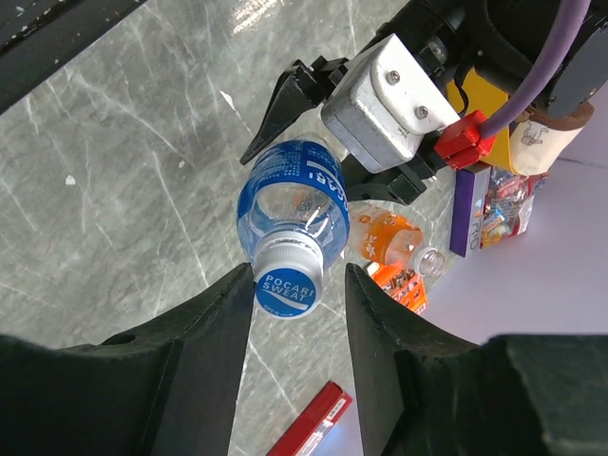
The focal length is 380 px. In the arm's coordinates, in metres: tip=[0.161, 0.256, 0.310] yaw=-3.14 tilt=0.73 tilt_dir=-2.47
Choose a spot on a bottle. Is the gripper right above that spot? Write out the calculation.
Bottle: at (292, 211)
Where the gripper would land: (297, 272)
Gap right in the image ≈ 0.017 m
Gap up in the image ≈ 0.010 m
Image right, in the arm's axes = (cos(yaw), sin(yaw)) = (cos(-3.14), sin(-3.14)) = (-1.000, -0.002)
Image up, in the arm's axes = (-sin(yaw), cos(yaw)) = (0.002, -1.000)
Move = gap right · image right + gap up · image up = 0.017 · (-1.000, -0.002) + 0.010 · (0.002, -1.000) = (-0.017, -0.010) m
Target = tip + move = (0.161, 0.256) + (-0.017, -0.010) = (0.144, 0.246) m
Length of the move = √((-0.017)² + (-0.010)²) = 0.01972 m
Lined up (within 0.02 m)? 0.01972 < 0.02, so yes
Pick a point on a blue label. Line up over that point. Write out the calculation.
Blue label: at (286, 294)
Where the gripper would land: (297, 272)
Gap right in the image ≈ -0.006 m
Gap up in the image ≈ -0.008 m
Image right, in the arm's axes = (cos(yaw), sin(yaw)) = (cos(-3.14), sin(-3.14)) = (-1.000, -0.002)
Image up, in the arm's axes = (-sin(yaw), cos(yaw)) = (0.002, -1.000)
Move = gap right · image right + gap up · image up = -0.006 · (-1.000, -0.002) + (-0.008) · (0.002, -1.000) = (0.006, 0.008) m
Target = tip + move = (0.161, 0.256) + (0.006, 0.008) = (0.167, 0.264) m
Length of the move = √(0.006² + 0.008²) = 0.010 m
Already lined up (within 0.02 m)? 0.010 < 0.02, so yes
